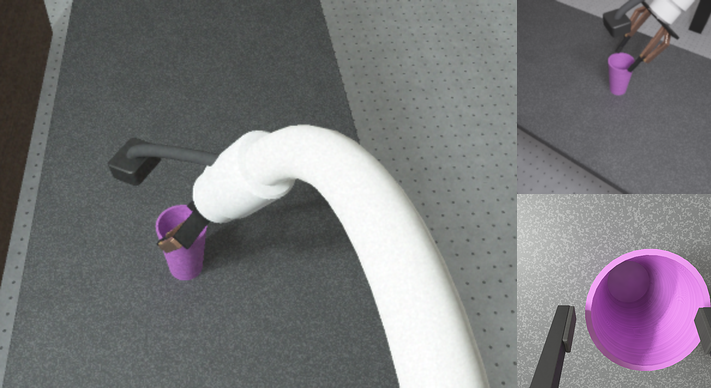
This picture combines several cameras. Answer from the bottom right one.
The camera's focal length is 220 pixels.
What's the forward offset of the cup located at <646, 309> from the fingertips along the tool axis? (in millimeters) About 52 mm.
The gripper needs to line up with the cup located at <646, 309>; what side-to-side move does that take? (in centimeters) Something like 1.5 cm to the right.
